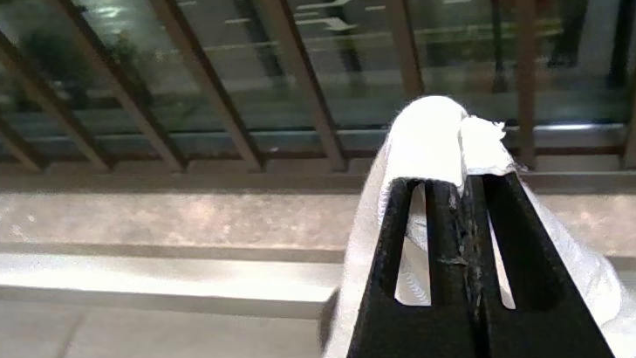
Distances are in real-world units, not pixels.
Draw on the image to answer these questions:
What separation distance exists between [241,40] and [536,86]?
34.8cm

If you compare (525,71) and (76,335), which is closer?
(525,71)

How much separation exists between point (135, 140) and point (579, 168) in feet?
2.097

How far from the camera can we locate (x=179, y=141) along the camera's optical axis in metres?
0.882

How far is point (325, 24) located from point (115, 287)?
0.726 metres

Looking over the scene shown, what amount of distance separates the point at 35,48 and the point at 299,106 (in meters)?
0.339

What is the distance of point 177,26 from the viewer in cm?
66.1

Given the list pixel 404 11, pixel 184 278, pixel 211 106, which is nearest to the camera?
pixel 404 11

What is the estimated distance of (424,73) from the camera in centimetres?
65.3

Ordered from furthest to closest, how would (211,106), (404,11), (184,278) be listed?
(184,278) → (211,106) → (404,11)

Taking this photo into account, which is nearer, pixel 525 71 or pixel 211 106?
pixel 525 71

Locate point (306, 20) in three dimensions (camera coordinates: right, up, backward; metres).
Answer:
(-0.011, 0.174, -0.627)

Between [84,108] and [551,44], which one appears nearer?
[551,44]

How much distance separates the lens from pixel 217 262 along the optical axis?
38.31 inches

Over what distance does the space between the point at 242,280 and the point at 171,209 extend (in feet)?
0.584

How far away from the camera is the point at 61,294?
47.63 inches

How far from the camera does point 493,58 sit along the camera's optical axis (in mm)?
614

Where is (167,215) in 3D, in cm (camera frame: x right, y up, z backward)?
(-22.6, -5.4, -92.5)

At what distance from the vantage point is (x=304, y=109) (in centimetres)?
75.3

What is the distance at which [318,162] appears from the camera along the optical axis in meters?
0.822

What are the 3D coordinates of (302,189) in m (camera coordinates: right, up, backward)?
(-0.020, -0.014, -0.844)

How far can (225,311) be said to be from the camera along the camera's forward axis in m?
1.086

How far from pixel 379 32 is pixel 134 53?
1.027ft
